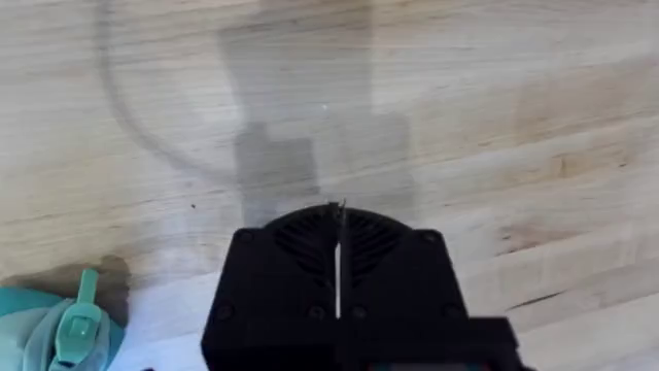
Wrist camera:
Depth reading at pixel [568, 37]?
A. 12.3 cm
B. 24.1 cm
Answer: B
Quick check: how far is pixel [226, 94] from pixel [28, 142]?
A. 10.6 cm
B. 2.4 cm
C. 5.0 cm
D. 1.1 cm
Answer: A
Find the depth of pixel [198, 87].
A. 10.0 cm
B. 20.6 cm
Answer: B
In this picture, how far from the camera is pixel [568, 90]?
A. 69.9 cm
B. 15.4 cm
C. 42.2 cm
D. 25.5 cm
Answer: D
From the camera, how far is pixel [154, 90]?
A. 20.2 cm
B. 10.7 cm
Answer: A
